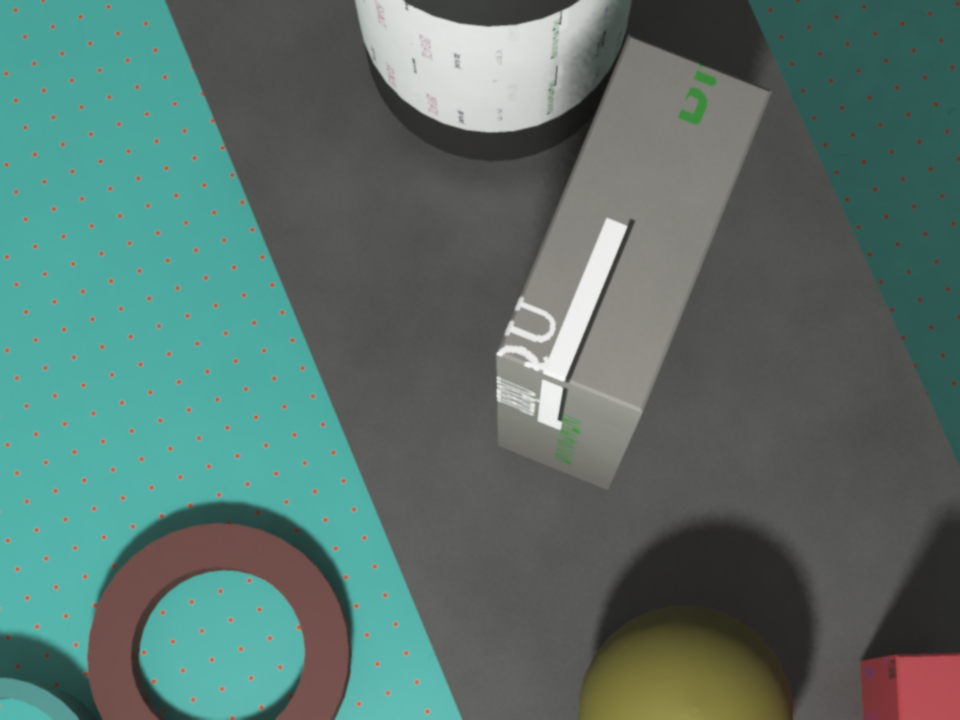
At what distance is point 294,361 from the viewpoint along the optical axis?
42.17 inches

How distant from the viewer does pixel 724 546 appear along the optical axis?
2.540 feet

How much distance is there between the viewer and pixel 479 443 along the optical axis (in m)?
0.780

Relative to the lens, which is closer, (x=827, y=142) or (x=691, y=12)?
(x=691, y=12)

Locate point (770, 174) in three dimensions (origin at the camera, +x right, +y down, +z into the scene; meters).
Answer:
(0.098, -0.063, 0.793)

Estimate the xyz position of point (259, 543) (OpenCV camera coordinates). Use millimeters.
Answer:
(-97, 81, 1034)

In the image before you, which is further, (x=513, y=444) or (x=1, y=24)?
(x=1, y=24)

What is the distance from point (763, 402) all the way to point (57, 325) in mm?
412

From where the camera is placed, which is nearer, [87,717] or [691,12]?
[691,12]

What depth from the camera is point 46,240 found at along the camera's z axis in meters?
1.081

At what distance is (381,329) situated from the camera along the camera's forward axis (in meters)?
0.787

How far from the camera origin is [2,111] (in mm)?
1090

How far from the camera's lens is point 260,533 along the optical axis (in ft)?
3.396

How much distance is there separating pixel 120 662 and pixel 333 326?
0.300 m

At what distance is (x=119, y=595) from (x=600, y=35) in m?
0.435

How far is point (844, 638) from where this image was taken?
76.9 cm

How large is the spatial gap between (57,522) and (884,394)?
0.433 metres
